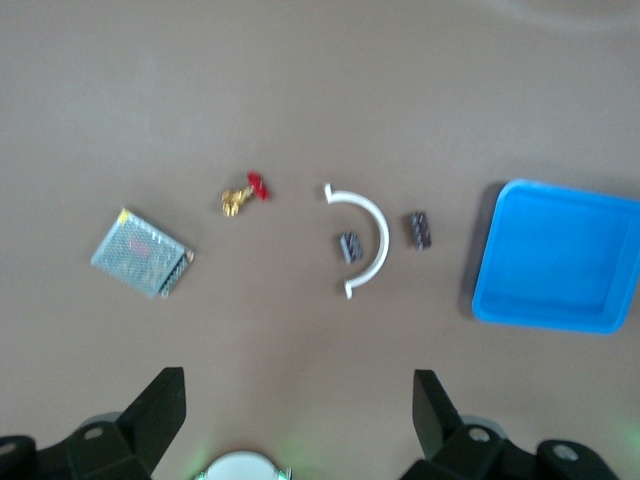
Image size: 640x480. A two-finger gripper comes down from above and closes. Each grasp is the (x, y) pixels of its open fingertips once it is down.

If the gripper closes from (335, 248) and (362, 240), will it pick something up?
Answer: Yes

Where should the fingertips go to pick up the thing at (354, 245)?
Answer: [[335, 249], [362, 240]]

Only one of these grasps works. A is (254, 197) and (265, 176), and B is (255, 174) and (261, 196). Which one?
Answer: A

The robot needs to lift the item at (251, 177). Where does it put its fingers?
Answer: [[248, 191], [268, 180]]

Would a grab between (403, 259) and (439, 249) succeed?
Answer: No

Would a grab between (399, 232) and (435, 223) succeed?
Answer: Yes

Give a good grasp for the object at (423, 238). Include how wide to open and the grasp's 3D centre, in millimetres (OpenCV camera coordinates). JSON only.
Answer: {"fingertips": [[404, 232], [430, 225]], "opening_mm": 48, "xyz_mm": [168, -27, 691]}

